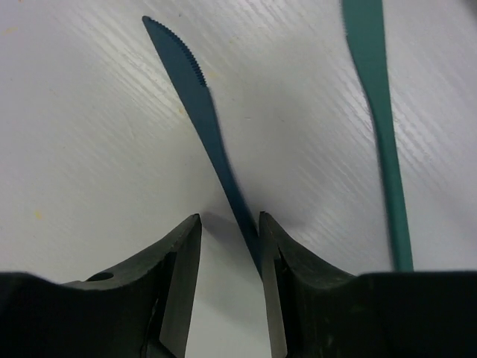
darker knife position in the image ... (201,97)
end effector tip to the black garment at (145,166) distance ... Not found
